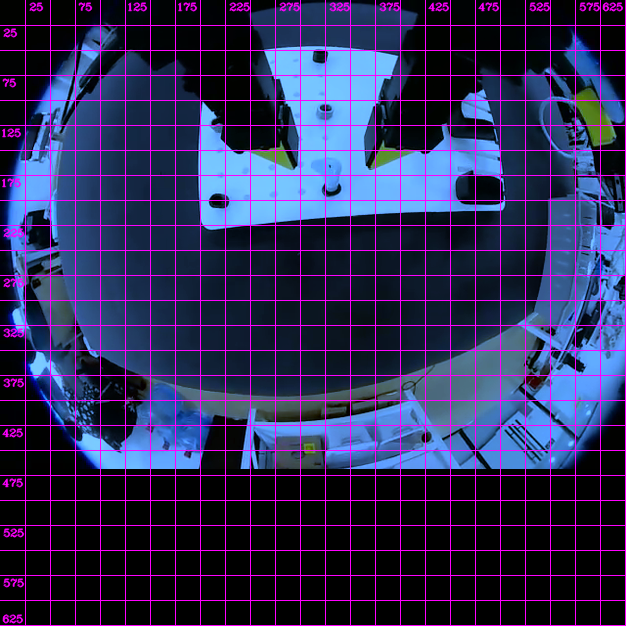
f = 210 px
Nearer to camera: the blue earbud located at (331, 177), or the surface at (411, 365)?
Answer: That's the blue earbud located at (331, 177).
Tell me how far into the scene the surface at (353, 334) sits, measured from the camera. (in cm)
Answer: 17.5 cm from the camera.
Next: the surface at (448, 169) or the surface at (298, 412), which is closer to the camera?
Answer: The surface at (448, 169) is nearer.
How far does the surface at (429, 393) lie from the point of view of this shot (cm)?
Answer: About 121.0 cm.
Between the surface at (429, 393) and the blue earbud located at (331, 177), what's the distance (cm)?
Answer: Around 191.4 cm, point to point.
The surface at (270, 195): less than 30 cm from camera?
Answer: yes
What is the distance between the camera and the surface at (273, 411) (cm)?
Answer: Looks like 104.5 cm.
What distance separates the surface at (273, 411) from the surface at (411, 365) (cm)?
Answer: About 143.1 cm apart.
